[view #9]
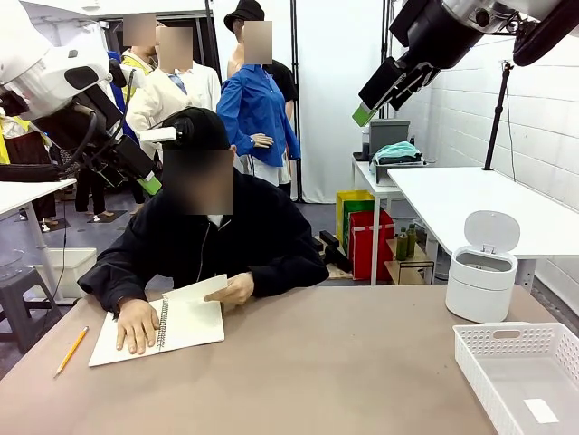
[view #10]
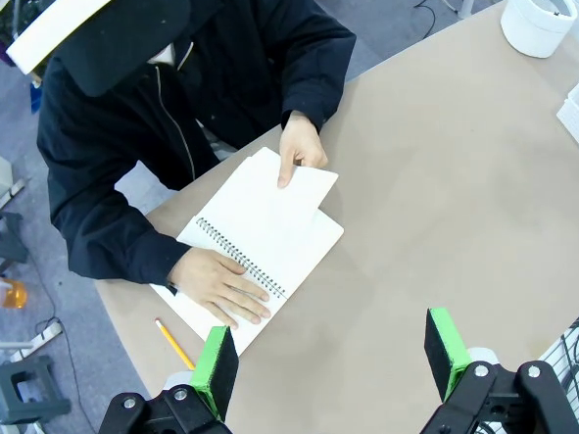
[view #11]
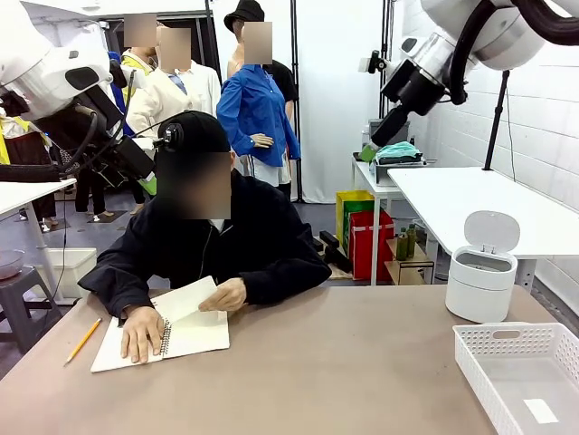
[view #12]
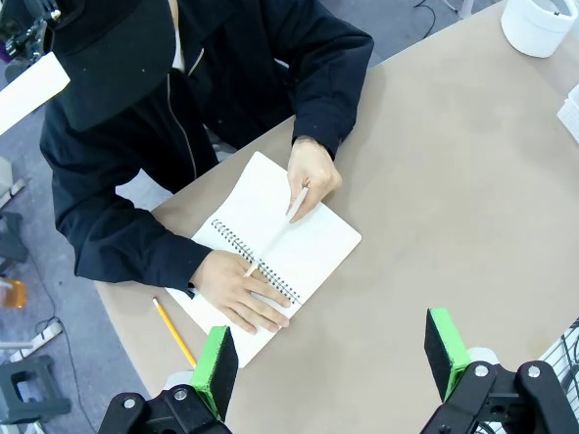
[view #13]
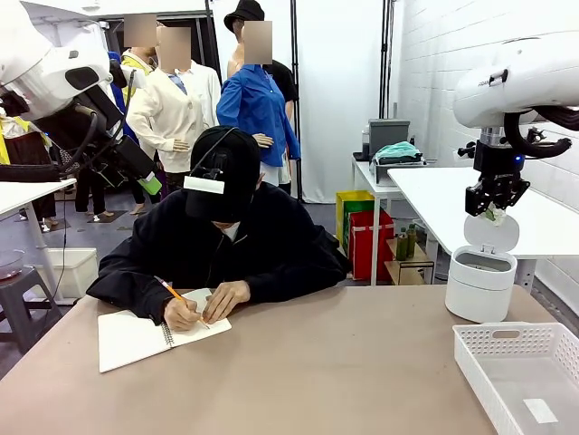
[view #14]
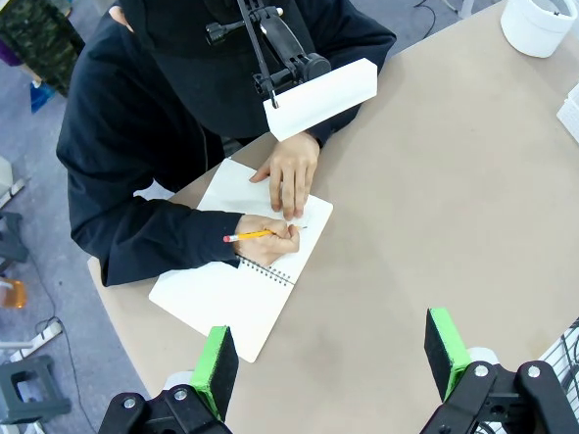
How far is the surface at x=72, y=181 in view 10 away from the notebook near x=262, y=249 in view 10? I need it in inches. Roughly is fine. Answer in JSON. {"answer_in": 14}
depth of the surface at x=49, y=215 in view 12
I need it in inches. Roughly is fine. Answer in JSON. {"answer_in": 65}
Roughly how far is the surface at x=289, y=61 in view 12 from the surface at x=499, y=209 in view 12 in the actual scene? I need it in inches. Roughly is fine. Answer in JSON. {"answer_in": 18}
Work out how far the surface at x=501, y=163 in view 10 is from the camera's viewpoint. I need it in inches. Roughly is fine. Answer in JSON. {"answer_in": 21}
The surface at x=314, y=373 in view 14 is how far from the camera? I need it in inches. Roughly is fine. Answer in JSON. {"answer_in": 20}
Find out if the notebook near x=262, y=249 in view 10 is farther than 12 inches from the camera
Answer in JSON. {"answer": true}
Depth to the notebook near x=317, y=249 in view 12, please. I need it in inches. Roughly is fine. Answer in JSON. {"answer_in": 22}
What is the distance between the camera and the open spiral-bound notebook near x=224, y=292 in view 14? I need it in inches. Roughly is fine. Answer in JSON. {"answer_in": 22}
